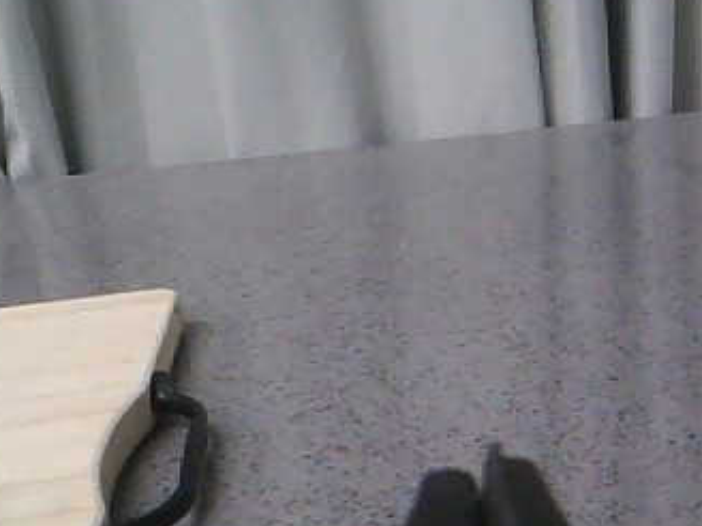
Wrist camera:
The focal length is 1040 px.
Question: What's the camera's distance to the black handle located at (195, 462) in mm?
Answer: 341 mm, roughly.

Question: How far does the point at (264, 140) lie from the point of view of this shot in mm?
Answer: It's roughly 783 mm from the lens.

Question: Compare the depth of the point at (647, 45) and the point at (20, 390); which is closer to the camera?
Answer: Should be the point at (20, 390).

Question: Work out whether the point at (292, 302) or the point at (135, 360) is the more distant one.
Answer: The point at (292, 302), by depth.

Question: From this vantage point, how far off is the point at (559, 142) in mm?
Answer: It's roughly 728 mm from the lens.

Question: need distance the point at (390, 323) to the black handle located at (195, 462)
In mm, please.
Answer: I get 133 mm.

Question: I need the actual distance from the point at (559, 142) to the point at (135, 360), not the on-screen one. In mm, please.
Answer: approx 415 mm

